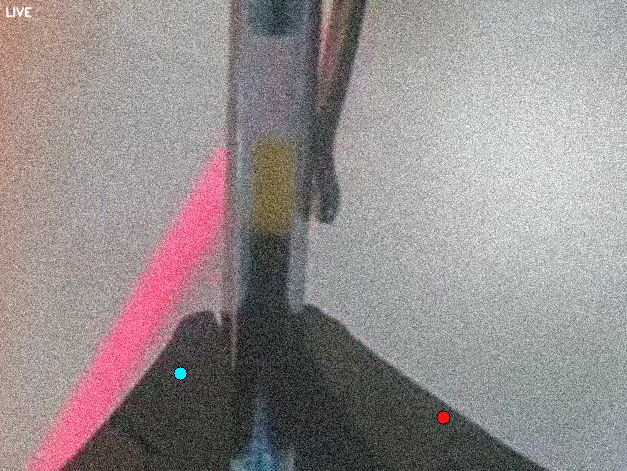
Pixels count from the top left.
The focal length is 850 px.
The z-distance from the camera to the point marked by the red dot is 7.9 centimetres.
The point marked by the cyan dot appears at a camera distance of 8.5 centimetres.
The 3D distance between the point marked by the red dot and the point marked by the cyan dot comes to 2.6 centimetres.
